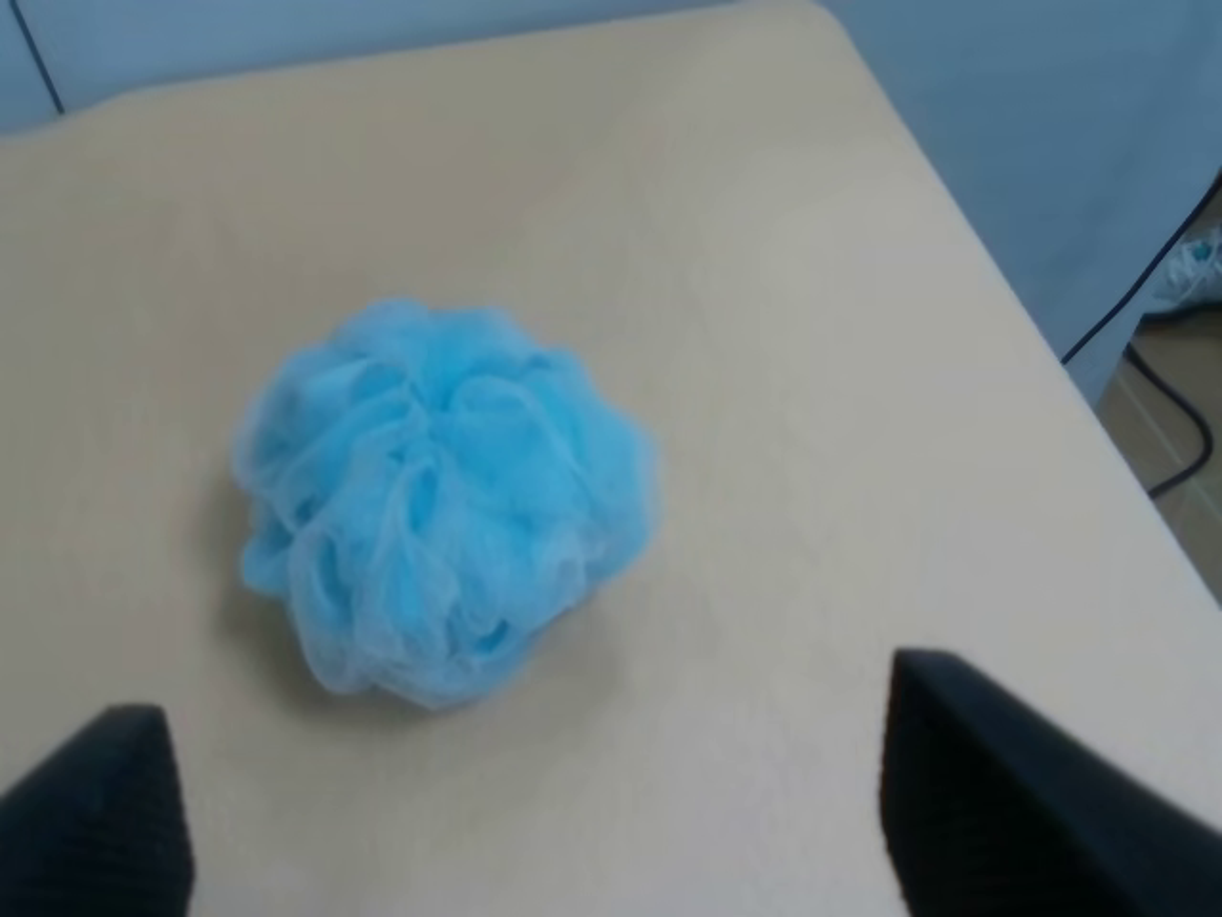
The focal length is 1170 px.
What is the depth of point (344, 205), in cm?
56.6
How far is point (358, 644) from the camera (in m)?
0.354
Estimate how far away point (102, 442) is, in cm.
48.1
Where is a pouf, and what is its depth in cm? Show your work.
Position in the image: (443, 501)
Edges: (291, 616), (573, 358)
Span in the image = sqrt((573 - 291)**2 + (616 - 358)**2) = 382 px
True span ~ 12.5 cm
Depth = focal length * true span / span in the image = 1170 * 12.5 / 382 = 38.3 cm
